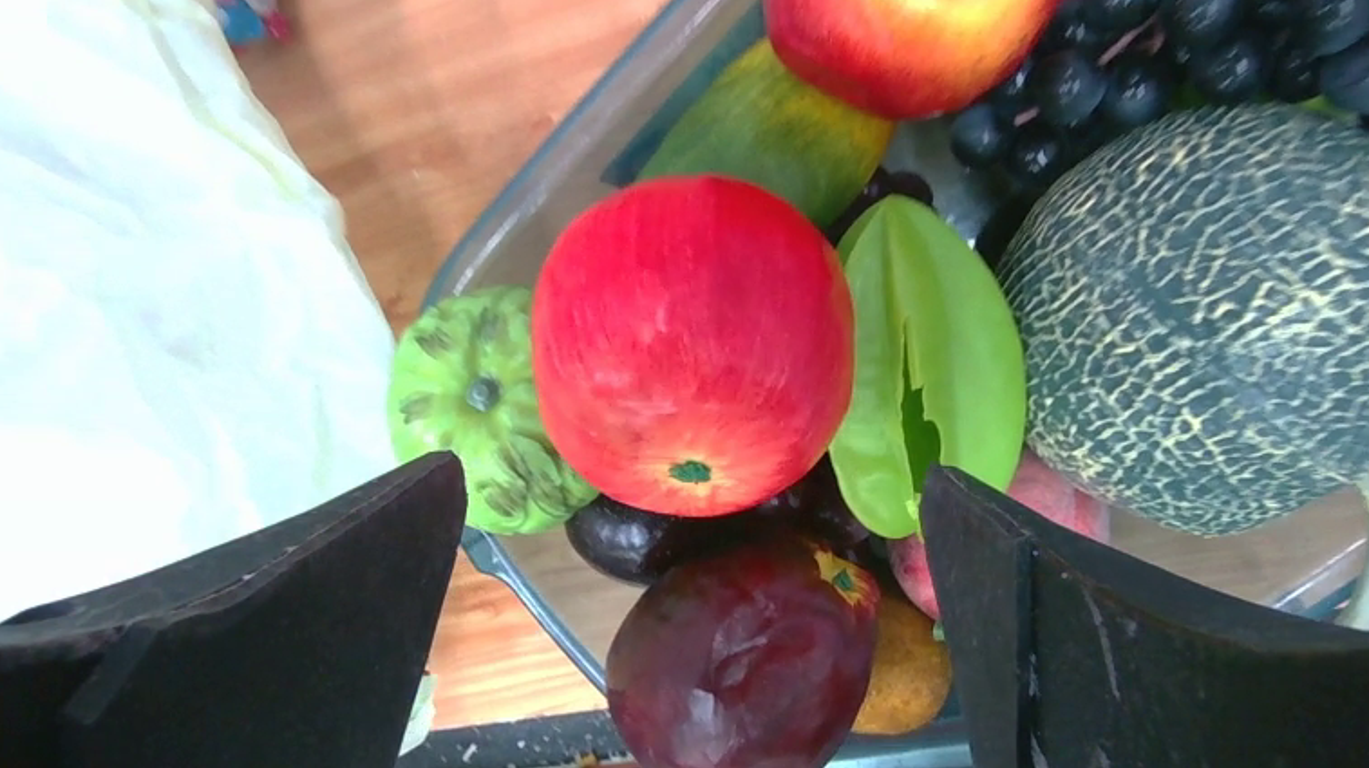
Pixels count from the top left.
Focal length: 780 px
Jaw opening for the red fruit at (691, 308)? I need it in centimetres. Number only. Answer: 7
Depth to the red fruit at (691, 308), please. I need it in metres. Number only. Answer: 0.15
